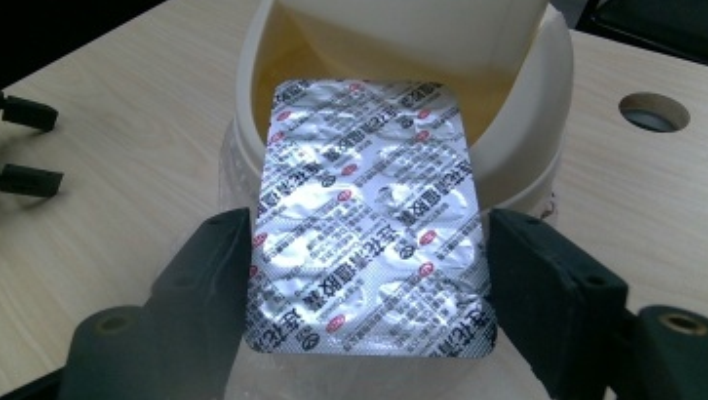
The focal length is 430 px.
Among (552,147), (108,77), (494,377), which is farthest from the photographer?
(108,77)

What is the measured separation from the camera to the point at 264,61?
18.3 cm

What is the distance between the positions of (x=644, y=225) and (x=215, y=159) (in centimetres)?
32.4

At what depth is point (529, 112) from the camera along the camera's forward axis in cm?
13.0

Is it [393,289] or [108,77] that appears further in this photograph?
[108,77]

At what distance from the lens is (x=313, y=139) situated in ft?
0.34

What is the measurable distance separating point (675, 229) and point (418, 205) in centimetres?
27.9

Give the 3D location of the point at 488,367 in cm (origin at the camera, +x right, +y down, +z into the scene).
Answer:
(7.5, 9.4, 23.8)

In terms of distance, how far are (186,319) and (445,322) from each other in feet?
0.15

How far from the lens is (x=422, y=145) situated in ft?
0.34

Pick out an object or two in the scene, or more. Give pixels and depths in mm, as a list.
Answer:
- bin (547, 106): 134 mm

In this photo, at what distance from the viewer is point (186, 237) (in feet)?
1.01

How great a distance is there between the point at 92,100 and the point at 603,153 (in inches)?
18.60

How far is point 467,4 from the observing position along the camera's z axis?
12.0cm

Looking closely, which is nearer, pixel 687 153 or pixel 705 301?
pixel 705 301

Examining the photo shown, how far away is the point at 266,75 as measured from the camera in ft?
0.66

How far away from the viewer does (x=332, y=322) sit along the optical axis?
0.08m

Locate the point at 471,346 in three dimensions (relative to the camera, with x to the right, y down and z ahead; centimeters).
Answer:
(2.2, 2.7, 8.0)
